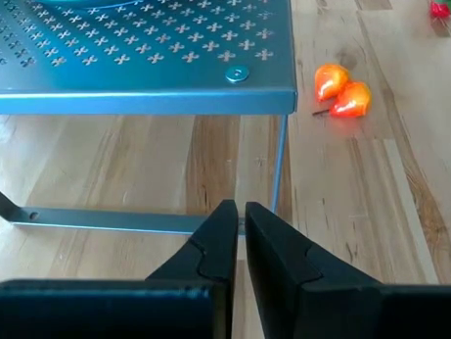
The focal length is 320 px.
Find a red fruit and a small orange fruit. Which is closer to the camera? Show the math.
Red fruit: pixel (440, 12), depth ≈ 35.9 cm
Small orange fruit: pixel (332, 73), depth ≈ 28.8 cm
Comparison: 28.8 < 35.9
Closer to the camera: small orange fruit
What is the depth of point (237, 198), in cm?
25.1
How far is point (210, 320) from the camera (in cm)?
3.6
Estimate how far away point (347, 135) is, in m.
0.28
